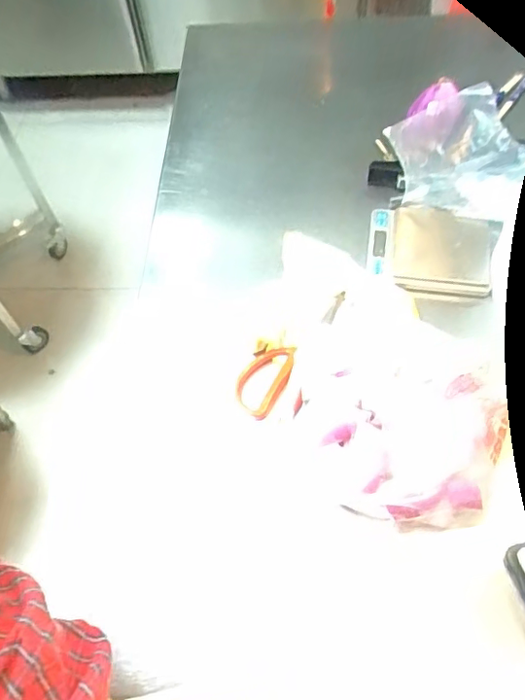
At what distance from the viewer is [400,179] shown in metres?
0.65

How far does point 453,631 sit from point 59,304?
1394 mm

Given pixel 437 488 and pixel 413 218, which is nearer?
pixel 437 488

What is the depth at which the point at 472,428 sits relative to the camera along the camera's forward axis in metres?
0.46

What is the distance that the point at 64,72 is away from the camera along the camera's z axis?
206.1 centimetres

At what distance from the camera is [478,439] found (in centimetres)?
45.5

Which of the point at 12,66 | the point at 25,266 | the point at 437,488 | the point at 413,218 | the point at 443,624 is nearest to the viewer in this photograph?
the point at 437,488

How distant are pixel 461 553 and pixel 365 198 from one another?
909 millimetres

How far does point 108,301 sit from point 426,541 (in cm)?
112.9

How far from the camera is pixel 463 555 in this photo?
1.25 meters

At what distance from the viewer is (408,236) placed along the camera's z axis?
61.1cm

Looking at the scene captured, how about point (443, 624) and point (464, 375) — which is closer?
point (464, 375)

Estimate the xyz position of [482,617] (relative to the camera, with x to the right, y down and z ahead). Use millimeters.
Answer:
(462, 562, 1174)

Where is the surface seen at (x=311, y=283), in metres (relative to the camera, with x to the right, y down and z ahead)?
(0.052, -0.071, 0.595)

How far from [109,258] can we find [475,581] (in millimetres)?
1326

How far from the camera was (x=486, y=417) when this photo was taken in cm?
46.5

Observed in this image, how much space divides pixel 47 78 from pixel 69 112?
6.99 inches

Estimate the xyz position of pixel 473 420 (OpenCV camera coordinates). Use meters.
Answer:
(0.173, 0.058, 0.458)

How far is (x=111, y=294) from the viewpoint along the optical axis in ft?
5.64

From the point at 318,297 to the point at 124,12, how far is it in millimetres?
1607

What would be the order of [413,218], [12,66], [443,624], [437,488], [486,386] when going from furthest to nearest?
[12,66] > [443,624] > [413,218] > [486,386] > [437,488]

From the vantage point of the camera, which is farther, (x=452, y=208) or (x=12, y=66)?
(x=12, y=66)

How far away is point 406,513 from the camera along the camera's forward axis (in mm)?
434
